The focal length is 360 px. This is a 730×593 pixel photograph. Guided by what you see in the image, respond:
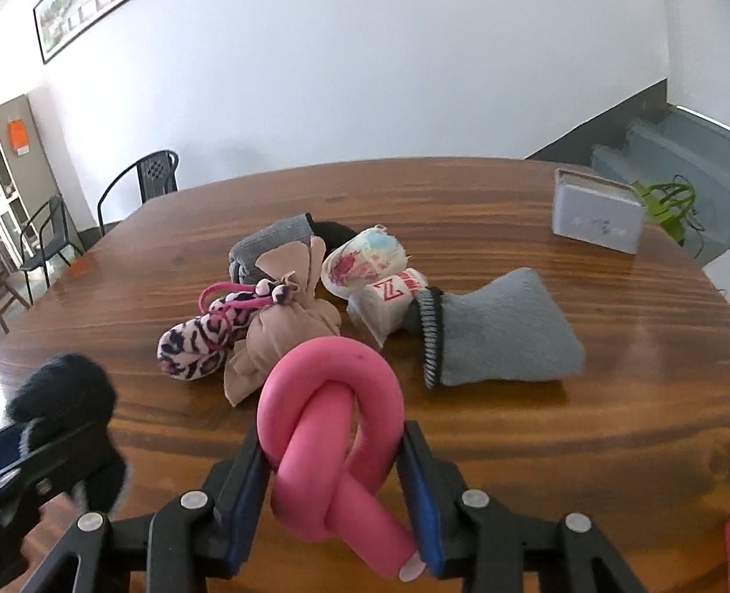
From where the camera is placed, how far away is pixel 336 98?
1604 mm

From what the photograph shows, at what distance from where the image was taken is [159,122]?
5.850ft

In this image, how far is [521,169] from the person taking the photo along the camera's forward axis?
0.557m

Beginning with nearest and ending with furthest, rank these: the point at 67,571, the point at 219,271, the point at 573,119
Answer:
the point at 67,571 → the point at 219,271 → the point at 573,119

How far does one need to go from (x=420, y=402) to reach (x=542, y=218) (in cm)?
31.1

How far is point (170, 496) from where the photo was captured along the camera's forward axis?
6.40 inches

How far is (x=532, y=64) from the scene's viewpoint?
1299 mm

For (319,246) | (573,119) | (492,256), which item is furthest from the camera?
(573,119)

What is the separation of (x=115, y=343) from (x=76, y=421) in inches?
8.97

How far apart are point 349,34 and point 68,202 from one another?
264.6cm

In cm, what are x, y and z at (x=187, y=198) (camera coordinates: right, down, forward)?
(-34.9, -20.6, 64.3)

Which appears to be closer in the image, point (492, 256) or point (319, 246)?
point (319, 246)

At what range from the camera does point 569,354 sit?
0.630 ft

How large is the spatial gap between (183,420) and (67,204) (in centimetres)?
334.0

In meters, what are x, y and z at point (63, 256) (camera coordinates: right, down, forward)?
(-2.460, -0.426, 2.192)

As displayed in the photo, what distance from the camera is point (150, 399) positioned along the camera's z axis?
227mm

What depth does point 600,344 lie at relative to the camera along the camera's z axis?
227 millimetres

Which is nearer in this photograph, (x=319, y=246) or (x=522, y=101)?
(x=319, y=246)

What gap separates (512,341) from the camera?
0.186 meters

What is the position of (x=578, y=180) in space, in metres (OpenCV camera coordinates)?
(0.244, -0.138, 0.345)

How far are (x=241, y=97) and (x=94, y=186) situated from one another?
4.970 ft

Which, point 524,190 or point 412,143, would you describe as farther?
point 412,143

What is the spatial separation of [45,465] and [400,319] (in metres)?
0.213
